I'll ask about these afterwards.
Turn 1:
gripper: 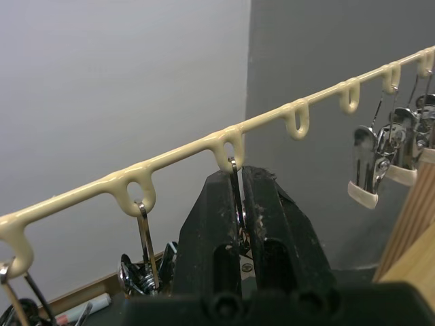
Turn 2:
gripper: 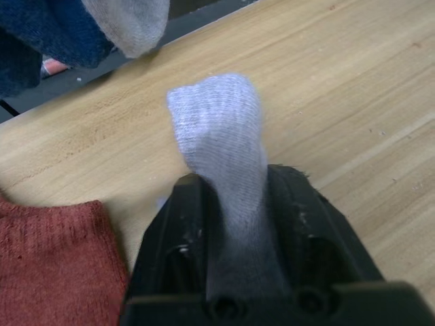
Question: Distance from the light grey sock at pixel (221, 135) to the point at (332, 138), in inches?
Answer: Approximately 2 inches.

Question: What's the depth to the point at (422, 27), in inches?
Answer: Depth: 5 inches.

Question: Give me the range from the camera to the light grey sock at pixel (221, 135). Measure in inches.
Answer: The light grey sock at pixel (221, 135) sits about 4 inches away.

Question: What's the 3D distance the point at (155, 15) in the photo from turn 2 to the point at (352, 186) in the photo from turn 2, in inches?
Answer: Somewhere around 4 inches.

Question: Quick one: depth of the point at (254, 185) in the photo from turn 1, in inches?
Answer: Roughly 3 inches from the viewpoint.

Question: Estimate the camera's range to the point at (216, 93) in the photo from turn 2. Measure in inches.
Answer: Roughly 4 inches from the viewpoint.

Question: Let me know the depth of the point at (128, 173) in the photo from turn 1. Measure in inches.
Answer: Its depth is about 3 inches.

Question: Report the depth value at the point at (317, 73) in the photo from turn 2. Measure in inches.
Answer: About 5 inches.

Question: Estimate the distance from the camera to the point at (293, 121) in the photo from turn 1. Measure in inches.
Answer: Approximately 5 inches.

